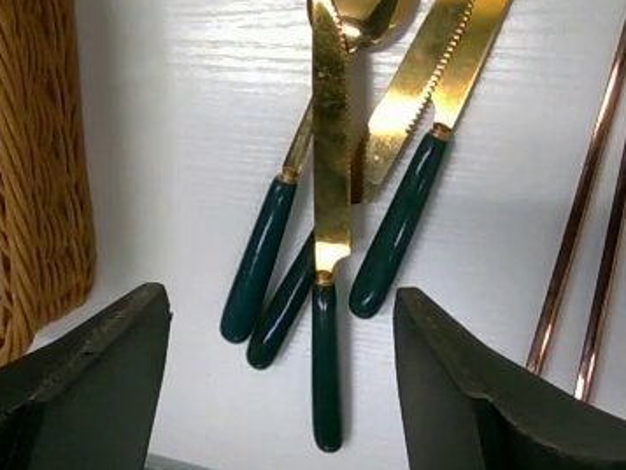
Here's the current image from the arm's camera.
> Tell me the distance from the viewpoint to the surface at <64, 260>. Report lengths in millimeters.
It's about 316 millimeters away.
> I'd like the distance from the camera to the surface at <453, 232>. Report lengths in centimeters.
The depth is 27.1 centimeters.
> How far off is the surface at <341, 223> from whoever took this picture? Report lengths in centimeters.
Roughly 27.7 centimeters from the viewpoint.
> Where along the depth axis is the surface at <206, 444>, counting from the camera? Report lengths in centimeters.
I'd say 34.3 centimeters.
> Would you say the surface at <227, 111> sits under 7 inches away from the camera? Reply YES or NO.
NO.
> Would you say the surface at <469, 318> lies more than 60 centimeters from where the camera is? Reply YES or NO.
NO.
